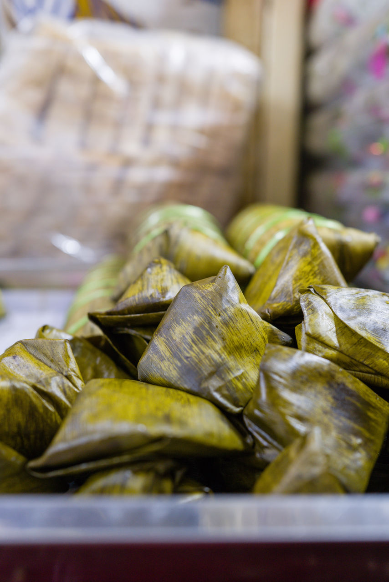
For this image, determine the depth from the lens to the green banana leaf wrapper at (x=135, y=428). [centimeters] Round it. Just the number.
21

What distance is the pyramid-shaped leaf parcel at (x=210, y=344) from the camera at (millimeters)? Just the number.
256

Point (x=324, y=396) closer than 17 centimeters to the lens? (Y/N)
N.

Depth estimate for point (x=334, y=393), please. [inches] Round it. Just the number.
9

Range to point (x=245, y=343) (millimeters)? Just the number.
261

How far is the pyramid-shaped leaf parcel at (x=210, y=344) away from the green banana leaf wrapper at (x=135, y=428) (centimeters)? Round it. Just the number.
6

